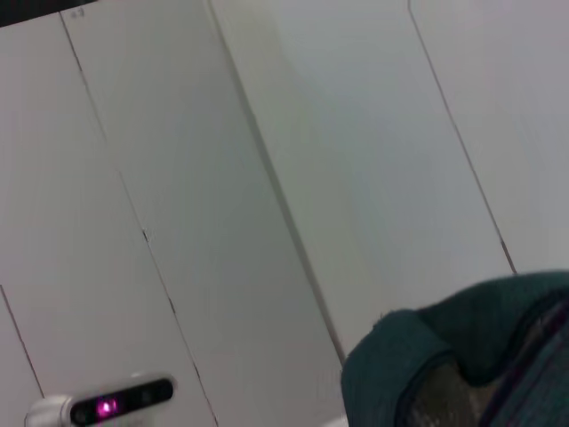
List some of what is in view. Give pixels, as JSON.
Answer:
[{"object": "bag", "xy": [462, 357]}]

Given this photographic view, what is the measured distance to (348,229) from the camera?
115.5 cm

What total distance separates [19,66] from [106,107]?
0.246 metres

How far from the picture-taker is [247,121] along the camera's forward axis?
60.12 inches

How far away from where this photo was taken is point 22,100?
144.1 centimetres

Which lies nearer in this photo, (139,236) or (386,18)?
(386,18)

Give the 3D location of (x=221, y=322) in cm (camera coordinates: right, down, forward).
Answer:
(-18.8, 29.1, 147.1)

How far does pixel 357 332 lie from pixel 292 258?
287 mm

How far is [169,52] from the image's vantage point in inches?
59.52

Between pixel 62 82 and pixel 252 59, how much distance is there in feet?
1.721

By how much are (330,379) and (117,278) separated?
0.639m

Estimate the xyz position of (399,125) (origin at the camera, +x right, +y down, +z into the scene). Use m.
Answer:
(0.160, -0.132, 0.792)

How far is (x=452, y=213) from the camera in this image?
2.468 ft

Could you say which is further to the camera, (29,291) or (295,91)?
(29,291)

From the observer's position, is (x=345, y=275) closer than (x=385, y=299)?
No

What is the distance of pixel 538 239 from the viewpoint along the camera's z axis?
621 mm

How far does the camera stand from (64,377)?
4.575ft

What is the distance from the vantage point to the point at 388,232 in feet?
3.087
